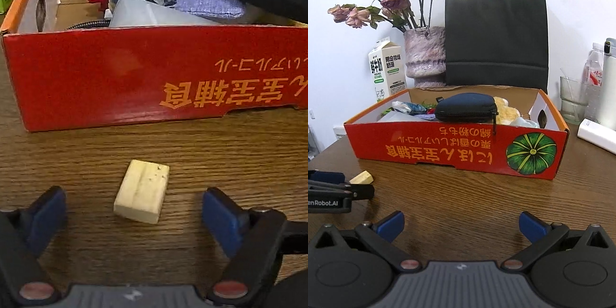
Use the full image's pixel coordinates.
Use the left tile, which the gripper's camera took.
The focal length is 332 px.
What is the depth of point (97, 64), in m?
0.176
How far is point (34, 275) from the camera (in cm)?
6.5
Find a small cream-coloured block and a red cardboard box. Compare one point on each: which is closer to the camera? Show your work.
Small cream-coloured block: pixel (143, 191), depth ≈ 15.9 cm
Red cardboard box: pixel (195, 87), depth ≈ 19.6 cm
Comparison: 15.9 < 19.6
Closer to the camera: small cream-coloured block
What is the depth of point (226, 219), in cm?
11.6
